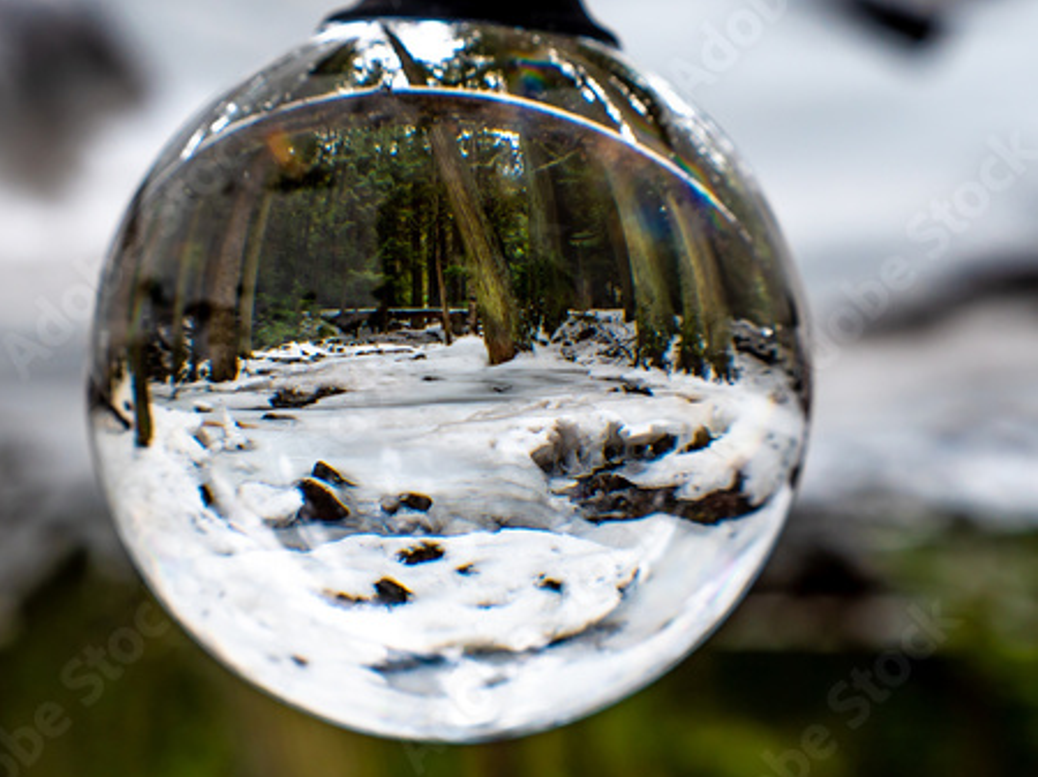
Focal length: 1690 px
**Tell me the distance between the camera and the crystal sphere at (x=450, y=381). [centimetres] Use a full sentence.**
The z-distance from the camera to the crystal sphere at (x=450, y=381) is 18.0 cm.

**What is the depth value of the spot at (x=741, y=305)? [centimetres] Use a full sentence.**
Relative to the camera, the spot at (x=741, y=305) sits at a depth of 19.3 cm.

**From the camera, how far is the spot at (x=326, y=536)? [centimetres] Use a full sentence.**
Measured from the camera, the spot at (x=326, y=536) is 18.3 cm away.

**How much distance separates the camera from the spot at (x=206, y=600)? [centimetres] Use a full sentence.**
The distance from the camera to the spot at (x=206, y=600) is 19.6 cm.

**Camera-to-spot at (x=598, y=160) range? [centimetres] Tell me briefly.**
The spot at (x=598, y=160) is at a depth of 18.5 cm.

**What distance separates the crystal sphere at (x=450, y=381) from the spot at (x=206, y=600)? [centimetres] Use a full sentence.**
The distance from the crystal sphere at (x=450, y=381) to the spot at (x=206, y=600) is 4.1 cm.

